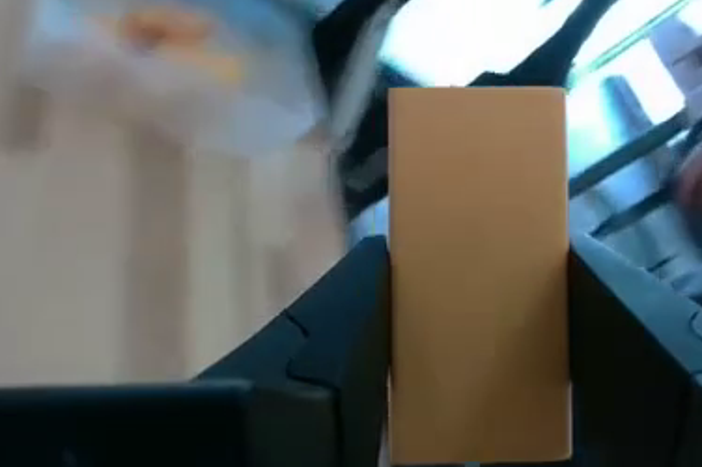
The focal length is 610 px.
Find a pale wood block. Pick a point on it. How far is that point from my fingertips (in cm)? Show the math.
Where the fingertips would meet: pixel (467, 267), depth ≈ 11.0 cm
Pale wood block: pixel (477, 139), depth ≈ 9.6 cm
Ahead = object depth - fingertip depth = 9.6 - 11.0 = -1.4 cm
Right of the fingertips ≈ 0.0 cm
Down from the fingertips ≈ -2.3 cm
Straight-line distance = √(ahead² + right² + down²) = √((-1.4)² + 0.0² + (-2.3)²) = 2.7 cm
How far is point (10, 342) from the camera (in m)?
0.270
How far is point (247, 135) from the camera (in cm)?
43.1
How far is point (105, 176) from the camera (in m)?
0.357
